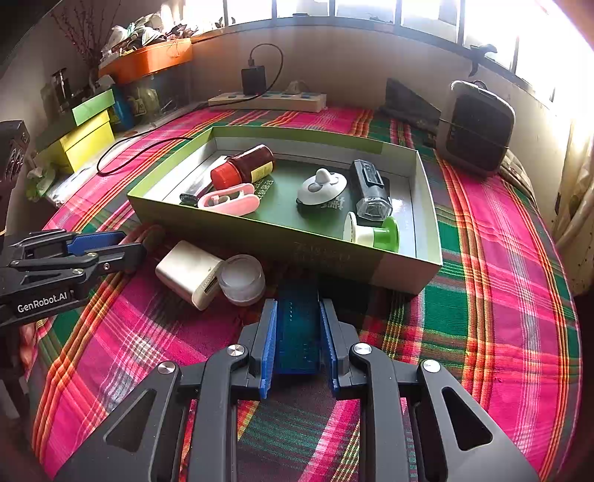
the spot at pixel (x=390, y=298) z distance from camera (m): 0.135
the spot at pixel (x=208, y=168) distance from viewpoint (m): 0.218
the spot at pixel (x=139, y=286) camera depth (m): 0.140
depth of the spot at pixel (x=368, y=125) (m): 0.339
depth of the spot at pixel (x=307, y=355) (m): 0.107
